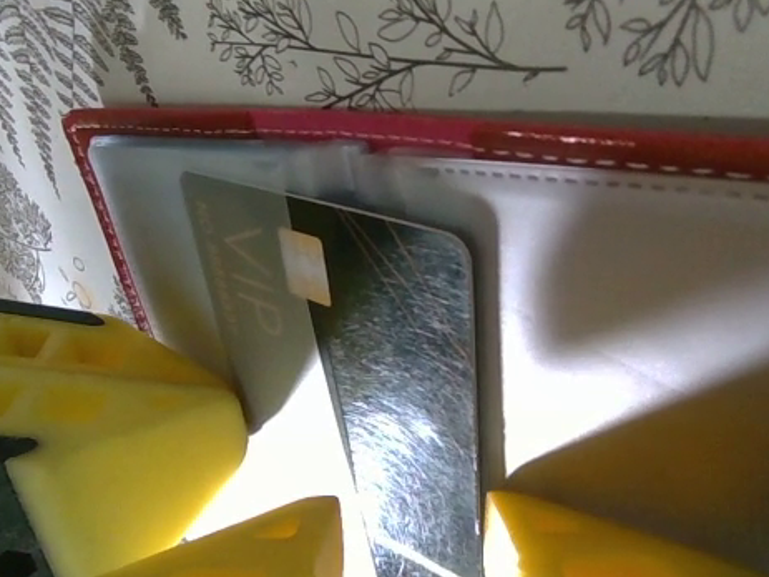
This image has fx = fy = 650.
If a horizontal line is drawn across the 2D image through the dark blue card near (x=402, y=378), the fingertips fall below it.
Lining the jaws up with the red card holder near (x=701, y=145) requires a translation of 26 millimetres to the right and 58 millimetres up.
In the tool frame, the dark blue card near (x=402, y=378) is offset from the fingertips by 2 millimetres to the left, 19 millimetres up and 9 millimetres forward.
